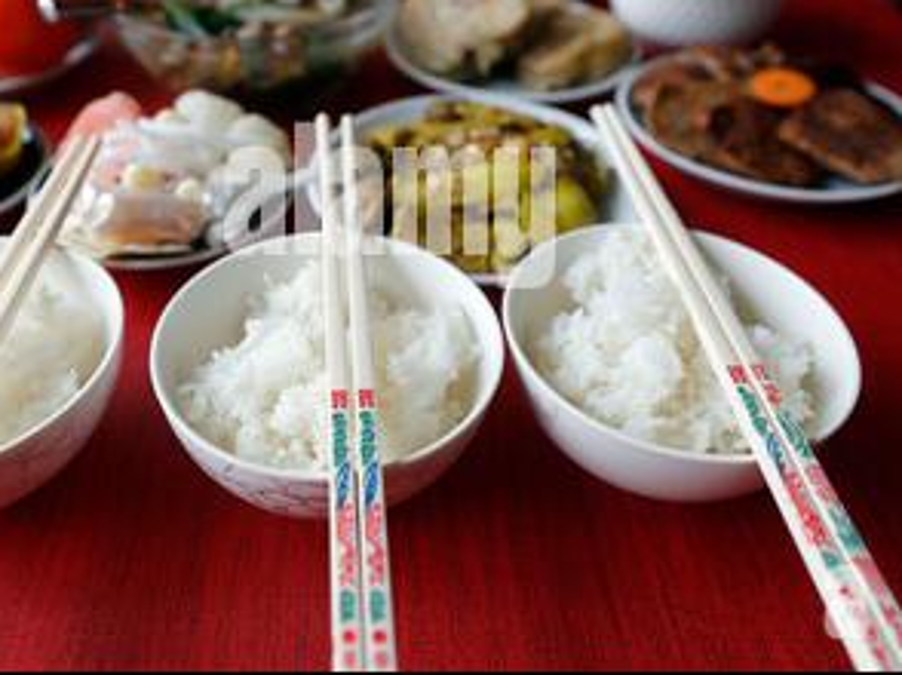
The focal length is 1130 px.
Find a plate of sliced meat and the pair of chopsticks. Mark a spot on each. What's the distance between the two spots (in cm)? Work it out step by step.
Plate of sliced meat: pixel (777, 127), depth ≈ 49.1 cm
Pair of chopsticks: pixel (777, 437), depth ≈ 31.0 cm
Offset across the image ≈ 12.1 cm
Depth offset = 49.1 - 31.0 = 18.1 cm
Straight-line distance = √(offset across the image² + depth offset²) = √(12.1² + 18.1²) = 21.8 cm
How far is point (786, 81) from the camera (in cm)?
50.7
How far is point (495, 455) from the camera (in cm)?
36.3
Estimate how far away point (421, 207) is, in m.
0.426
